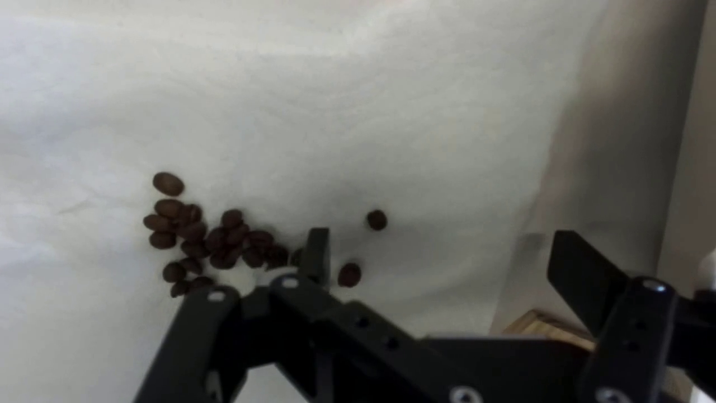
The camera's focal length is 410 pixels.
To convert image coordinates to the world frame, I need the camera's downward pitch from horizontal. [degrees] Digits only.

63

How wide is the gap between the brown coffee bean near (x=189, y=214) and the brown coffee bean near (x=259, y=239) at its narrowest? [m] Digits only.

0.02

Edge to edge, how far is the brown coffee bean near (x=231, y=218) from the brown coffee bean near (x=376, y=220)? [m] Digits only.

0.05

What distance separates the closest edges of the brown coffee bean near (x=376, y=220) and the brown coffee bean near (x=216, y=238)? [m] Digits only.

0.05

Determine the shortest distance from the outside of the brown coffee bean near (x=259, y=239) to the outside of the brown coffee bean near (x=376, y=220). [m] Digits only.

0.04

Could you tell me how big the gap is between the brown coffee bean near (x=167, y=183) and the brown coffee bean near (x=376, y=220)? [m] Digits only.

0.07

